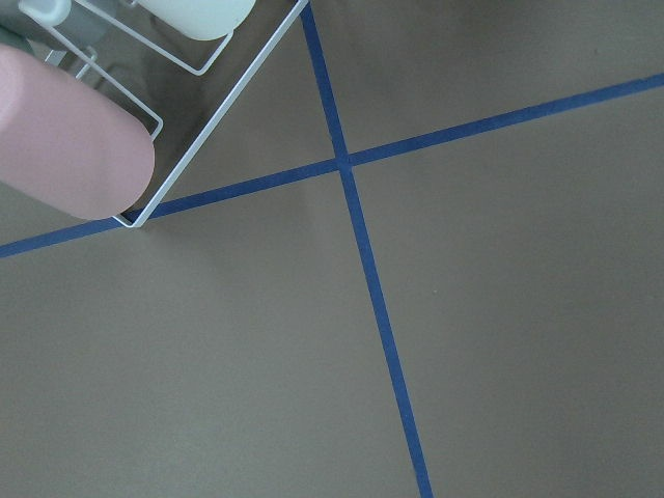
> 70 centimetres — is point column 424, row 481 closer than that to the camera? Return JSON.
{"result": true}
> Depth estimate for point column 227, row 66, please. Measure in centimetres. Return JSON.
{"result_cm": 37.0}
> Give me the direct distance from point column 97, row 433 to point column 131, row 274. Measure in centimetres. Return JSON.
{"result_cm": 13.4}
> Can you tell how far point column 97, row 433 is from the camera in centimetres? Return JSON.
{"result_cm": 39.2}
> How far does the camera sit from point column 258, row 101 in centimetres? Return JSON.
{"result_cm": 37.2}
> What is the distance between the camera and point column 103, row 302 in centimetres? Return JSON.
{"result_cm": 38.5}
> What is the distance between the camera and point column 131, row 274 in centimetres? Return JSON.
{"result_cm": 38.3}
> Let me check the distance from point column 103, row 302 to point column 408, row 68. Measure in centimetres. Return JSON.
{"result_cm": 30.1}
